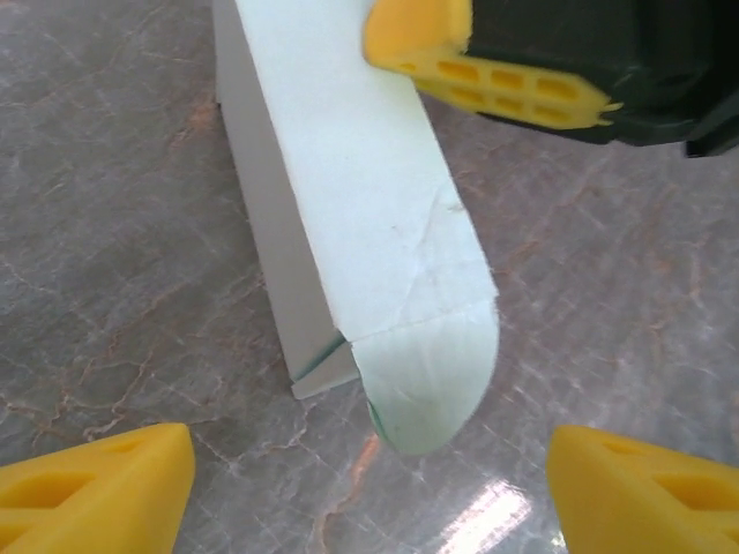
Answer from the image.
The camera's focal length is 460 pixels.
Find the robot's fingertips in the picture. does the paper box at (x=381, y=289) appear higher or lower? higher
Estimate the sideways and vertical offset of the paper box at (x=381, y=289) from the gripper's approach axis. right 3 millimetres / up 23 millimetres
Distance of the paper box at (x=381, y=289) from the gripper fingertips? 35 millimetres
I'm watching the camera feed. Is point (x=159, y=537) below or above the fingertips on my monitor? below
